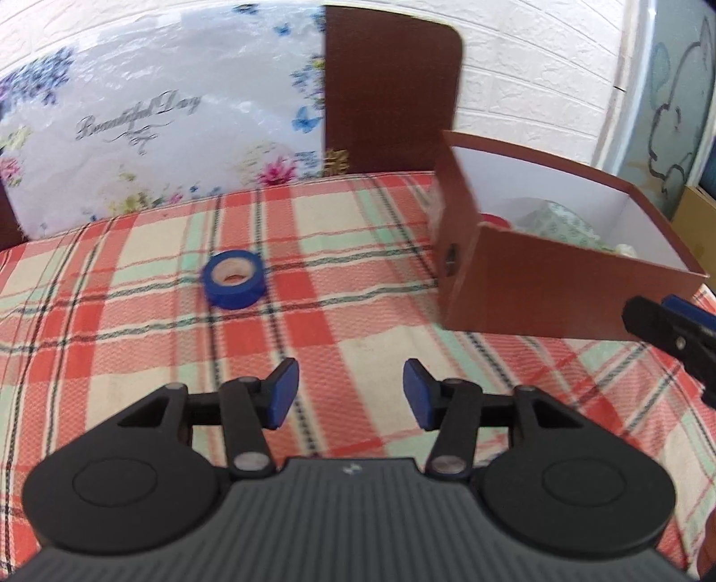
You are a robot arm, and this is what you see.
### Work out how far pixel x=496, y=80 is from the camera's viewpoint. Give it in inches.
16.8 inches.

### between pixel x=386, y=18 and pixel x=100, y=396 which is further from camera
Looks like pixel x=386, y=18.

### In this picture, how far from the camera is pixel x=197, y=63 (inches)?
It's roughly 11.3 inches from the lens.

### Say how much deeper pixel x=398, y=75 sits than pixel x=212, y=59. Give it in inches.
Approximately 3.2 inches.

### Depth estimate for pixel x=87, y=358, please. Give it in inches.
Around 8.0 inches.

